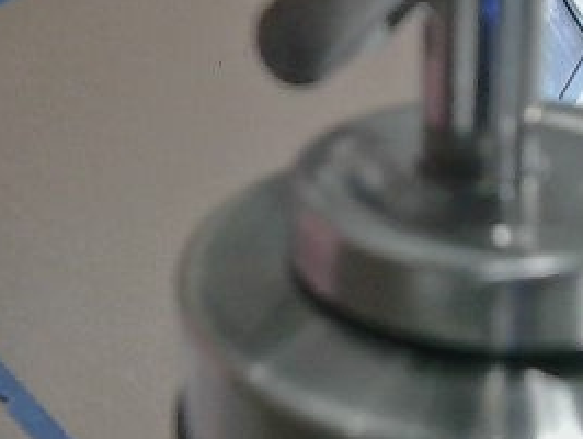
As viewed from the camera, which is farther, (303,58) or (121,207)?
(121,207)

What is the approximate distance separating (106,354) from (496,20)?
213 mm

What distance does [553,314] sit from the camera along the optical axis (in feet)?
0.550

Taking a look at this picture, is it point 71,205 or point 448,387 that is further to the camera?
point 71,205

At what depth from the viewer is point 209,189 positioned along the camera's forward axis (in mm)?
411

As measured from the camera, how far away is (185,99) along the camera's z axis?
421 mm

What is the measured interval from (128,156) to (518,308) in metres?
0.241

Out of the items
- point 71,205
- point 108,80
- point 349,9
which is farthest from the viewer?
point 108,80

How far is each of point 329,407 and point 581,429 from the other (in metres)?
0.041

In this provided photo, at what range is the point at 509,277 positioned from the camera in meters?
0.166

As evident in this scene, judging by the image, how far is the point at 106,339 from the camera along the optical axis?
1.134ft

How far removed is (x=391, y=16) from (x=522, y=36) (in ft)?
0.078

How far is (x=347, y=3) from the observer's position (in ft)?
0.533

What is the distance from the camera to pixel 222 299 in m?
0.192

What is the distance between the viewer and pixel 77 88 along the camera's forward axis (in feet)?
1.237

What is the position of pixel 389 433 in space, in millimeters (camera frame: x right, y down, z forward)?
(15, 34, 159)

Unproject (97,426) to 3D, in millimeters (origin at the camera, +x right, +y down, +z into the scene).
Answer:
(-62, 66, 331)

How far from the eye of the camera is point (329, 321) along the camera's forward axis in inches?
7.10

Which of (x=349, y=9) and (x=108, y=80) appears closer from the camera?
(x=349, y=9)

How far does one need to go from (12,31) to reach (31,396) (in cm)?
13.0

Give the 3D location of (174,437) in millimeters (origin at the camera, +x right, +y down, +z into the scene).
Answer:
(-40, 74, 352)

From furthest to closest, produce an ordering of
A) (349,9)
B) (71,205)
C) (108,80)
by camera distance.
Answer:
(108,80), (71,205), (349,9)

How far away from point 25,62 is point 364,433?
244mm
